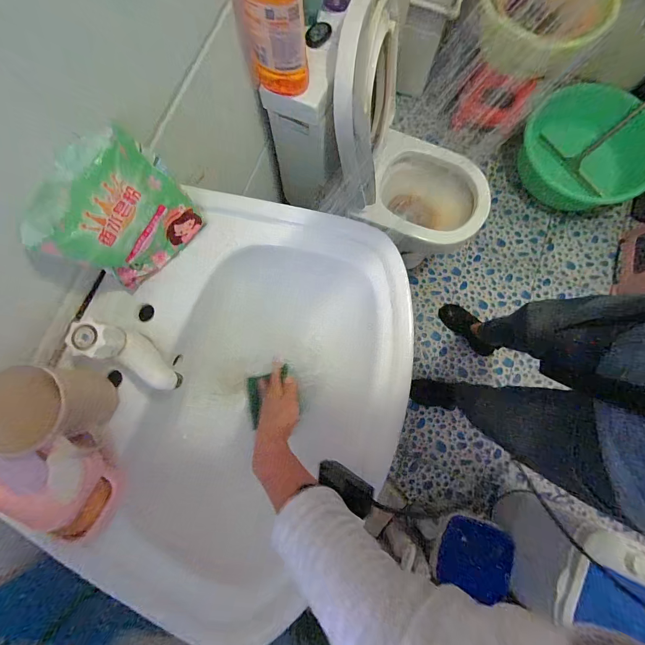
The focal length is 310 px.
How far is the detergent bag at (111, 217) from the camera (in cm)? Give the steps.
Endpoints: (30, 249), (139, 143)
Real size: about 18.8 cm
Apparent size = sqrt((139 - 30)^2 + (249 - 143)^2) = 152 px
Distance from the camera = focal length * real size / apparent size = 310 * 18.8 / 152 = 38.3 cm
